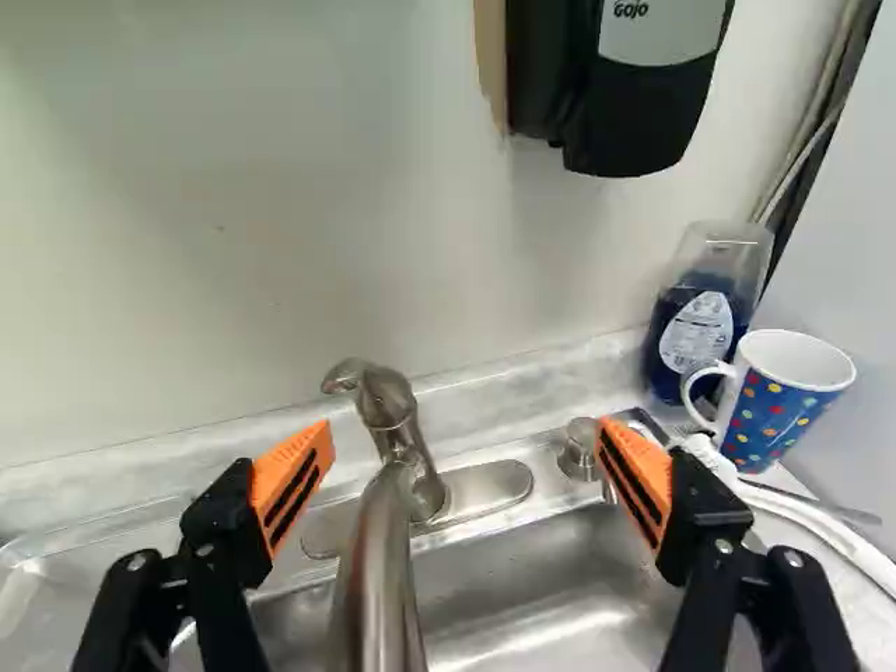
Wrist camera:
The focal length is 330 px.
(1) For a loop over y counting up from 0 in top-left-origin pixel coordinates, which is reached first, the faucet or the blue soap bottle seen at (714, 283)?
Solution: The blue soap bottle
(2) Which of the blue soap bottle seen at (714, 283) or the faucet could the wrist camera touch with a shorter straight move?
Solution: The faucet
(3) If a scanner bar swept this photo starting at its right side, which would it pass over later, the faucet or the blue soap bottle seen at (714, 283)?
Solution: The faucet
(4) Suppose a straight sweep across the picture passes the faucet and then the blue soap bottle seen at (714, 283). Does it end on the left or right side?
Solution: Right
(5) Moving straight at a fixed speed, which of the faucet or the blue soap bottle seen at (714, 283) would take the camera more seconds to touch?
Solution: The blue soap bottle
